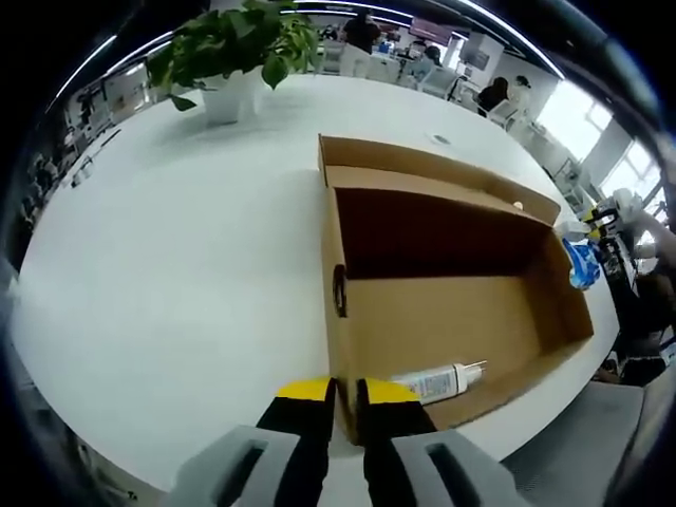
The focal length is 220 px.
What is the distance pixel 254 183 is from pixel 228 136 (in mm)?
181

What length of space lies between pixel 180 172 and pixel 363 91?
0.615 metres

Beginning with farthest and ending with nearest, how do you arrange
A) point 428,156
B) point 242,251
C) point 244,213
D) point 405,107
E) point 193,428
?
point 405,107
point 428,156
point 244,213
point 242,251
point 193,428

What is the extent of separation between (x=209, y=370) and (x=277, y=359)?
64 mm

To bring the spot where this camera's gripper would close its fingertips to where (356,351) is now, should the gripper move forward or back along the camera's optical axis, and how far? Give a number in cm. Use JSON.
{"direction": "forward", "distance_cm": 5.3}

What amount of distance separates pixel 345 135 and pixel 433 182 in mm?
188

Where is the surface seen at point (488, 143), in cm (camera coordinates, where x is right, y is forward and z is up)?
(46.0, 52.8, 43.4)

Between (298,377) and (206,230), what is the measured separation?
7.41 inches

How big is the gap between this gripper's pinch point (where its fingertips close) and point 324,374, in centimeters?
5.8

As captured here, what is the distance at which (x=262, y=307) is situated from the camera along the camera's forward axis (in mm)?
187

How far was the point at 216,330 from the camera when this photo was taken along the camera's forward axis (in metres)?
0.170

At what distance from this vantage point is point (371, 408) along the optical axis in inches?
3.01

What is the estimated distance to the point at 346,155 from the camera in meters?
0.262

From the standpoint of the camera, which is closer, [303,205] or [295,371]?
[295,371]

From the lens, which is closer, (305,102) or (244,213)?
(244,213)

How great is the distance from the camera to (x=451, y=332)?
20.0 cm

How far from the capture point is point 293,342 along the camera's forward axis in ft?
0.583

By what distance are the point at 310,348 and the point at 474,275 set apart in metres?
0.205

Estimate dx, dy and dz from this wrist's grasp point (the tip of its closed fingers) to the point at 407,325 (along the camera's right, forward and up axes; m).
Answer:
(0.057, 0.072, 0.004)

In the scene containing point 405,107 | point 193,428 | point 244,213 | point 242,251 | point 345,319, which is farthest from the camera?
point 405,107

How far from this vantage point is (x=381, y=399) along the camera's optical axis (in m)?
0.082

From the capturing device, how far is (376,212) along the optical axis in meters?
0.163

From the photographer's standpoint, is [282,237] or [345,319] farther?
[282,237]

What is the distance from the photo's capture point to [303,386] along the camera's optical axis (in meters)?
0.092

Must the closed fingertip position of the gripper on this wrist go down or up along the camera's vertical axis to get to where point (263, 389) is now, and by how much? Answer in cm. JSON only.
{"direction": "down", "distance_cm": 4.2}

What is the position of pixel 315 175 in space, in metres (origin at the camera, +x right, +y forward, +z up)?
(-0.045, 0.280, 0.136)

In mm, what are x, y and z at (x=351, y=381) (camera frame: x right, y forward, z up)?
(1, 89, -46)
